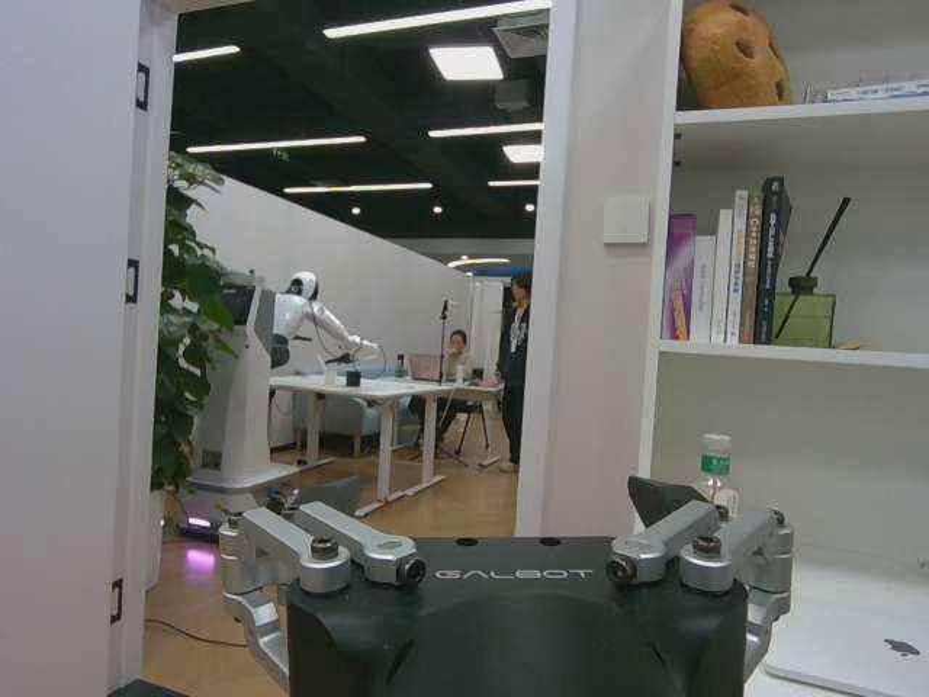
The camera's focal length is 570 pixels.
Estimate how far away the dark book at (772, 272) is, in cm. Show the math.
Real span ≈ 25.0 cm
Opposite edges: (768, 342), (779, 177)
Apparent span = √((779 - 768)² + (342 - 177)²) = 165 px
Depth = focal length · real span / apparent span = 570 · 25.0 / 165 = 86.4 cm
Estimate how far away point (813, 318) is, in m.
0.90
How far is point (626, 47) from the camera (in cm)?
112.8
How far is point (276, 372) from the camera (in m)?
4.63
